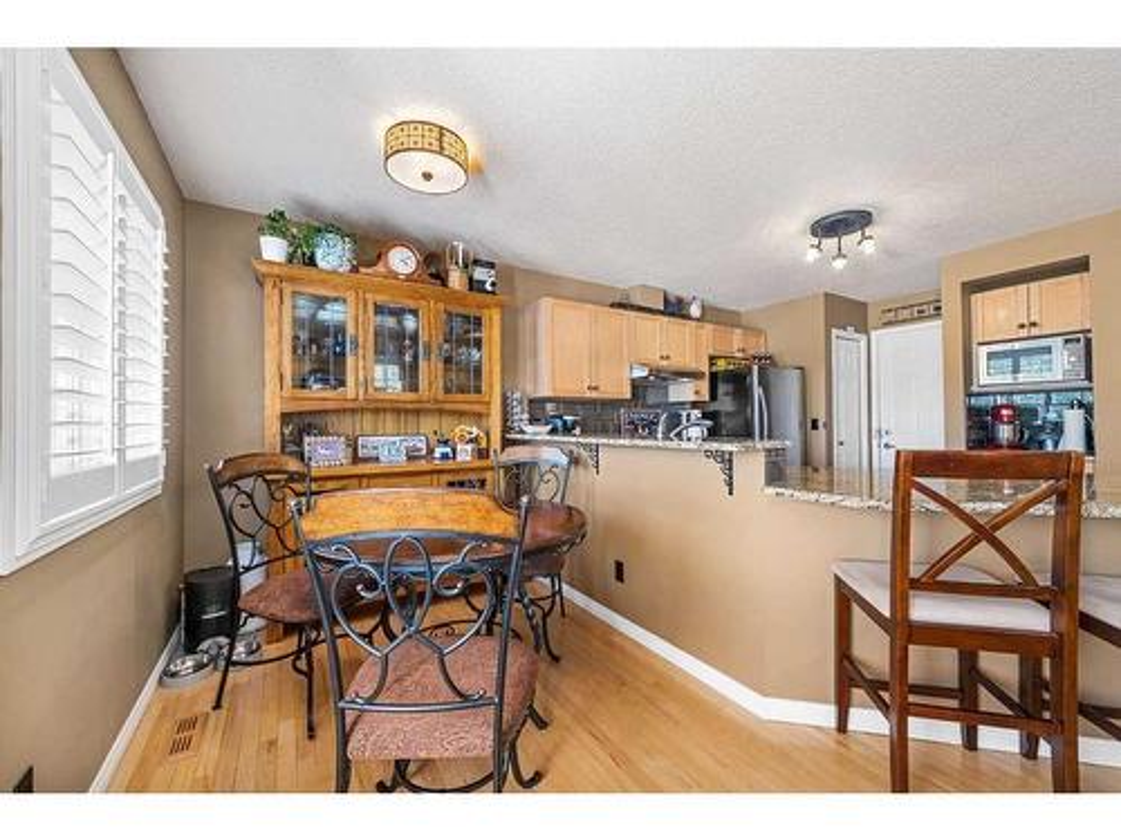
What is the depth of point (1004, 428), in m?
3.319
